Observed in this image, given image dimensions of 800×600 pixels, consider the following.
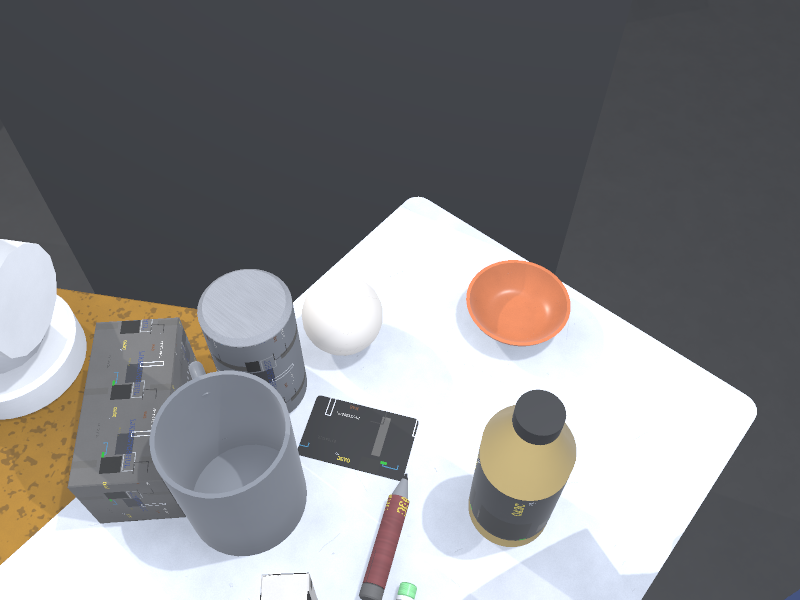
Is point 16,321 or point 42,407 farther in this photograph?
point 42,407

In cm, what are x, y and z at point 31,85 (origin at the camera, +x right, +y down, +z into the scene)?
(-47.0, -27.4, 99.2)

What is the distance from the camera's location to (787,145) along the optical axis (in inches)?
79.94

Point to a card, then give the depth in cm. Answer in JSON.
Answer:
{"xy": [358, 437], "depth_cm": 61.5}

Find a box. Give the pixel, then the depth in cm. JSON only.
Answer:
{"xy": [126, 417], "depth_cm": 54.5}

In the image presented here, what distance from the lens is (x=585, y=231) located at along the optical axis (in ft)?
6.097

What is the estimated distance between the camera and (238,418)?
0.569 metres

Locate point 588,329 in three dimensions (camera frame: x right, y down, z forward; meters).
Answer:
(0.164, 0.026, 0.675)

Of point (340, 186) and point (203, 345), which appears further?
point (340, 186)

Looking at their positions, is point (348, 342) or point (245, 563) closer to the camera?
point (245, 563)

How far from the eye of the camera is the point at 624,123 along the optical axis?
2074mm

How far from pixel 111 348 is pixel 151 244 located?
0.692 meters

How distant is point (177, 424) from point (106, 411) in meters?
0.060

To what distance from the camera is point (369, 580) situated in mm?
537

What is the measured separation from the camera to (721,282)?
1774 millimetres

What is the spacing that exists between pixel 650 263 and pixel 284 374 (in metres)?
1.405

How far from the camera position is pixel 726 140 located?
2.040 m

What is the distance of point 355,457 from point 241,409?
0.102m

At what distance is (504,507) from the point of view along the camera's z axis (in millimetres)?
508
